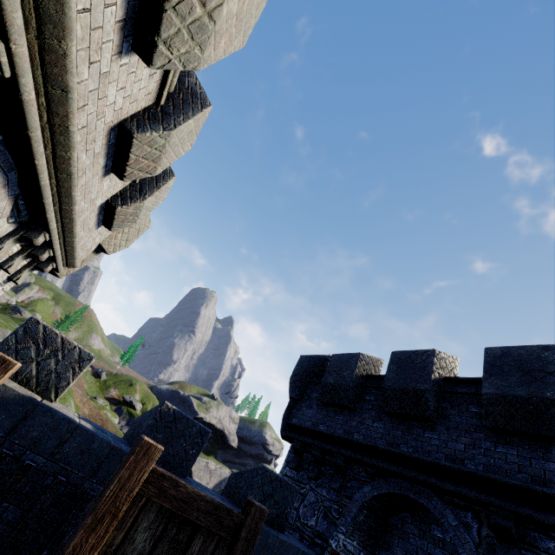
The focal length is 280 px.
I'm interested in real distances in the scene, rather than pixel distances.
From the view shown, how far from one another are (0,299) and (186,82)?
68.9 m

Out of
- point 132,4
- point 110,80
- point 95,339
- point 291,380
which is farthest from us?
point 95,339

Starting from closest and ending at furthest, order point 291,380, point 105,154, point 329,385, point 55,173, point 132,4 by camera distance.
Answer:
point 132,4 → point 55,173 → point 105,154 → point 329,385 → point 291,380

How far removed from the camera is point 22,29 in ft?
7.20

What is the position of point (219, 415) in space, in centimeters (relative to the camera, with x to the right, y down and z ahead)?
(-1562, 3748, 7519)

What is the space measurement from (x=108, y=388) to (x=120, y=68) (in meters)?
68.0

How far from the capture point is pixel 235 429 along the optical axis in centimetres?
7906

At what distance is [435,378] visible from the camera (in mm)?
7188

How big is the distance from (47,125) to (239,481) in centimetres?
812

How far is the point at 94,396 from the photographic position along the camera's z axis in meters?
48.4

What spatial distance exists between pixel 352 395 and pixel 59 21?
9.75 m

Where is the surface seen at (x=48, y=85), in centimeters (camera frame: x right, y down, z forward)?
(-228, -191, 276)

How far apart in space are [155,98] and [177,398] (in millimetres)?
78713

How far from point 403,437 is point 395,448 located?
1.18ft

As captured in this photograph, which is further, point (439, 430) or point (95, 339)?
point (95, 339)

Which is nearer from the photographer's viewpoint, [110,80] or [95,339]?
[110,80]

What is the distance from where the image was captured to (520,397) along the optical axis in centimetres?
548

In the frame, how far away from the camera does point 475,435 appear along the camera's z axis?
19.7 feet

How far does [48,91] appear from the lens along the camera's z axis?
2824mm

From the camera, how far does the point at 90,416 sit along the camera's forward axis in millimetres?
40062

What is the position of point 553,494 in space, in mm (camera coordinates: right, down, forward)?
(4596, 3614, 4617)

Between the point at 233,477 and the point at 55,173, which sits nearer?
the point at 55,173

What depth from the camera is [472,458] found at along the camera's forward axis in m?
5.78
